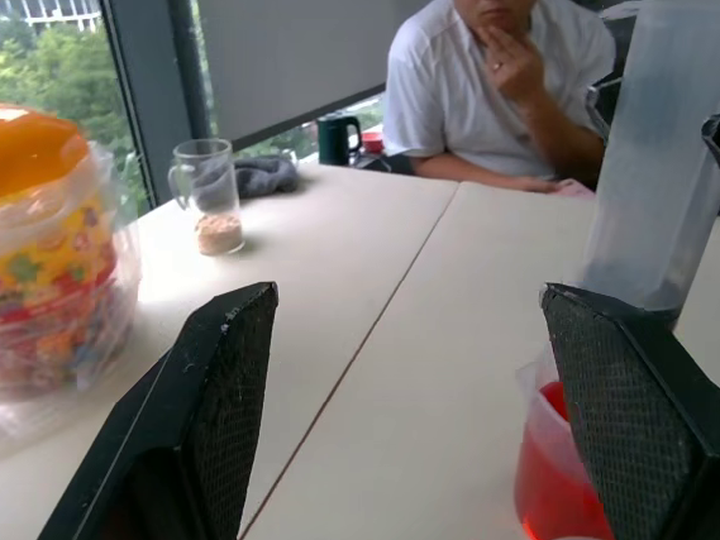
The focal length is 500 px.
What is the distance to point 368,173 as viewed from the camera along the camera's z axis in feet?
2.69

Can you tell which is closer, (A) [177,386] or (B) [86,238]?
(A) [177,386]

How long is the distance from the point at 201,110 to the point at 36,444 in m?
0.85

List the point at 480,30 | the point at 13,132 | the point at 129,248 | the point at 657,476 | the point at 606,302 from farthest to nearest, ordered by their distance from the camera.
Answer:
the point at 480,30
the point at 129,248
the point at 13,132
the point at 606,302
the point at 657,476

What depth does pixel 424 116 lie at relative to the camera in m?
1.00

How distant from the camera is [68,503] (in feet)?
0.19

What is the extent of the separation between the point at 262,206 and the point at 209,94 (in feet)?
1.63

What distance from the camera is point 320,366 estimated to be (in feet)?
1.38

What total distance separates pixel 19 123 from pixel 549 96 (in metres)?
0.86

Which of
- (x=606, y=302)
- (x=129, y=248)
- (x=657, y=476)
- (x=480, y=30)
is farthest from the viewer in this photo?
(x=480, y=30)

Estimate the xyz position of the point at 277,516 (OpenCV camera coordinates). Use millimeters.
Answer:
(-50, 151, 305)

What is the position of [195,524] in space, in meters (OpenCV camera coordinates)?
(-0.021, 0.033, 0.065)

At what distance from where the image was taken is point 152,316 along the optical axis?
1.550 ft

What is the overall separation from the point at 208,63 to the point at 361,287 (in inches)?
30.18

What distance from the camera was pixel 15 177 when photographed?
338mm

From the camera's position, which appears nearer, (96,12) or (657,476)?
(657,476)

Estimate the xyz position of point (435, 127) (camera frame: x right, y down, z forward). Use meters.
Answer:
(0.155, -0.294, 1.018)

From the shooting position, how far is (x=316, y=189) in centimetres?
75.8

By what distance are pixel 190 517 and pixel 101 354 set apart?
0.41 metres

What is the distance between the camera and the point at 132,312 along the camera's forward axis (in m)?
0.46

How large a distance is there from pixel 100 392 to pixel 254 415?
1.190 feet

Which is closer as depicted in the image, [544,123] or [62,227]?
[62,227]

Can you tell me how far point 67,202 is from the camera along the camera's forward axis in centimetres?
37.0
